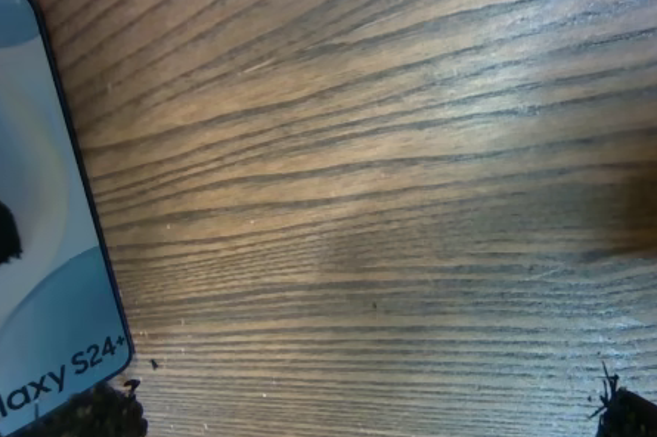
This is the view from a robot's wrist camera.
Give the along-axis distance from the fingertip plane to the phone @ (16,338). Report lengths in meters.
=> 0.071 m.
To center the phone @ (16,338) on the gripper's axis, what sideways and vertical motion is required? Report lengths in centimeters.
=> 13.1 cm to the left and 3.5 cm down.
